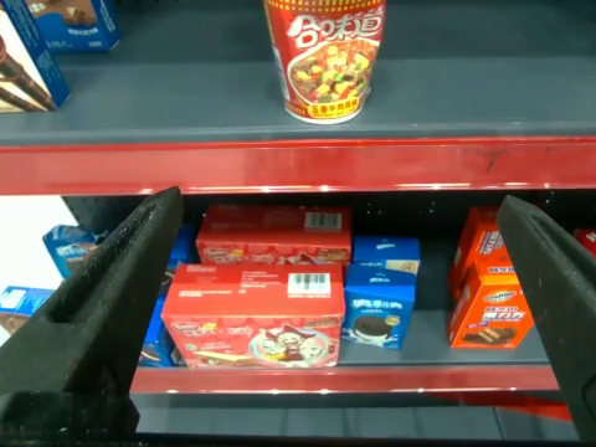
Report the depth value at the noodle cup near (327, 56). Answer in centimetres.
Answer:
28.3 cm
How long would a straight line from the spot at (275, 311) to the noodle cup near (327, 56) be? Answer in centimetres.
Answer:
33.9 cm
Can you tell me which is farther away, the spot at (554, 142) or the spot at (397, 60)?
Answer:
the spot at (397, 60)
